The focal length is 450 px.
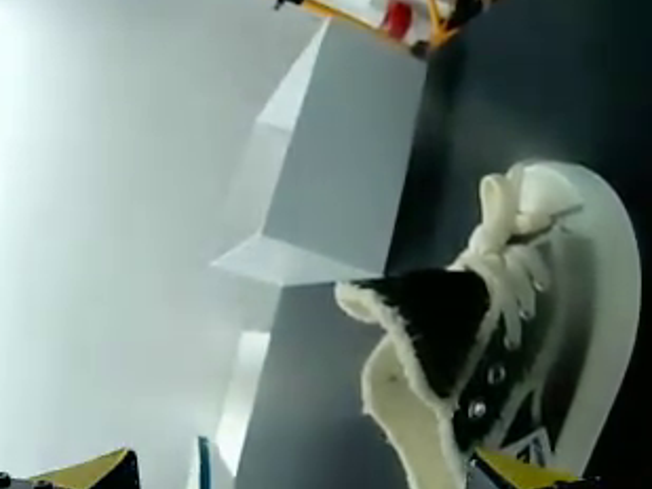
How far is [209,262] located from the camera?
1588 millimetres

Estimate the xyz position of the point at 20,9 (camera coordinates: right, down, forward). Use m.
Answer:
(-1.300, -1.093, 1.415)

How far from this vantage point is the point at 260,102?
68.10 inches

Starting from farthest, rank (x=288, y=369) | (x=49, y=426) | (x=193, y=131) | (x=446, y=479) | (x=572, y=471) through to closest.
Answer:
(x=193, y=131)
(x=49, y=426)
(x=288, y=369)
(x=446, y=479)
(x=572, y=471)

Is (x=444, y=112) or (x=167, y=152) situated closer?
(x=444, y=112)

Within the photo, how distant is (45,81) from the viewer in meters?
1.432

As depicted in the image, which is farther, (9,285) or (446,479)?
(9,285)

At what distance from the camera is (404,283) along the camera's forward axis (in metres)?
0.199

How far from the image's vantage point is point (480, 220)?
1.170 feet

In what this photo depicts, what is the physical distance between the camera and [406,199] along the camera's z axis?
489 mm

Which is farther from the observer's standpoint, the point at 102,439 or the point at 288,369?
the point at 102,439

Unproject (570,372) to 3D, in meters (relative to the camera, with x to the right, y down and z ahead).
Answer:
(0.118, 0.057, 0.184)

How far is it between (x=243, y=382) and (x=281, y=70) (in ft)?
4.102

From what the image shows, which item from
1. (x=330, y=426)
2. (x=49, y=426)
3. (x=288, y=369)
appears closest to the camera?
(x=330, y=426)

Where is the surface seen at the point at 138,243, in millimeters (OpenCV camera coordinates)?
(-666, -16, 1496)

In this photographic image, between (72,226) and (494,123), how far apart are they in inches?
58.20

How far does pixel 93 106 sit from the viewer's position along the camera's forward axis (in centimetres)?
149.3

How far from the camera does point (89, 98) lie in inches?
58.68

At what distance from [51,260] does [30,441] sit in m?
0.671

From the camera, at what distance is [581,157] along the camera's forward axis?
0.880 feet

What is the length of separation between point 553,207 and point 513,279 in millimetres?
52

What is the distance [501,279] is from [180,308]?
57.99 inches

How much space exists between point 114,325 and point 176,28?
4.015ft
